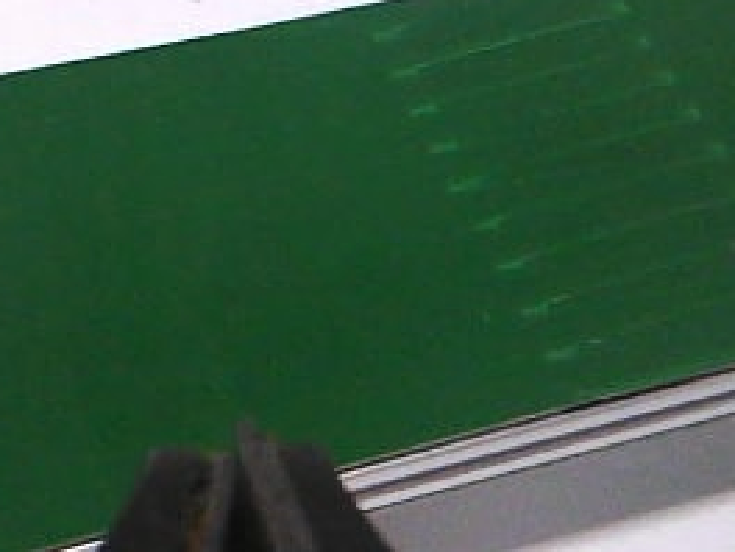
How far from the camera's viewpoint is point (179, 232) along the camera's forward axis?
0.357 metres

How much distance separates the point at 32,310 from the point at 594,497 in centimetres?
15.7

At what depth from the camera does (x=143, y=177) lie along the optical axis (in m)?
0.367

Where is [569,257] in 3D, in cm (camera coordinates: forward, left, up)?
(36.4, -5.2, 0.5)

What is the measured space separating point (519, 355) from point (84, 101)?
0.462 feet

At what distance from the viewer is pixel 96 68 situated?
15.26 inches

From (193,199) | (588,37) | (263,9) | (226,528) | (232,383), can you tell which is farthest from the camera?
(263,9)

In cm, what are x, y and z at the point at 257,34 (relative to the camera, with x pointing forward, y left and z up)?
(40.2, 3.3, 7.2)

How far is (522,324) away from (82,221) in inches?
4.61

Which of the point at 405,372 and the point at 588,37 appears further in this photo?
the point at 588,37

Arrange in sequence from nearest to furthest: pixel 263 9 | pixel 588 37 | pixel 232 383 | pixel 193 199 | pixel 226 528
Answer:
pixel 226 528 < pixel 232 383 < pixel 193 199 < pixel 588 37 < pixel 263 9

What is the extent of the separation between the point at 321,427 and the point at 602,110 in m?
0.134

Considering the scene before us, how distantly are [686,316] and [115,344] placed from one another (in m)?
0.144

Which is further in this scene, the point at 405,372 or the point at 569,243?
the point at 569,243

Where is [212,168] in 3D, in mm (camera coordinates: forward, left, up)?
(370, 42, 29)

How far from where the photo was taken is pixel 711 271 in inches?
14.40

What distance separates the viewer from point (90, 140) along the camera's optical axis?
0.372m

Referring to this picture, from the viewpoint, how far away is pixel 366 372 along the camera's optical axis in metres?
0.337

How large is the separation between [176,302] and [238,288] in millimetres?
16

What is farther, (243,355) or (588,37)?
(588,37)

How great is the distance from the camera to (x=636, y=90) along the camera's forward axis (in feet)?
1.322

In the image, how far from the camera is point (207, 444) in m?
0.320

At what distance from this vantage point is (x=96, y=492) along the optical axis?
311 mm
